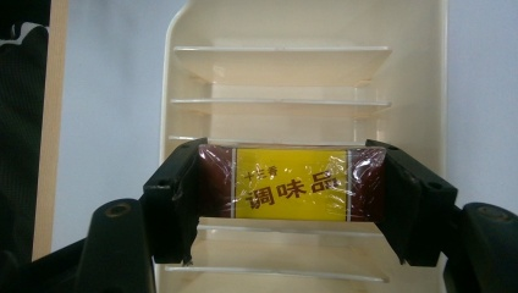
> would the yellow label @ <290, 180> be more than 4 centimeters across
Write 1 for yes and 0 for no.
0
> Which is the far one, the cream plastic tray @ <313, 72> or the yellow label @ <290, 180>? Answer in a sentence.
The more distant is the cream plastic tray.
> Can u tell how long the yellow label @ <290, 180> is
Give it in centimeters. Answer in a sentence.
It comes to about 3.2 centimeters.
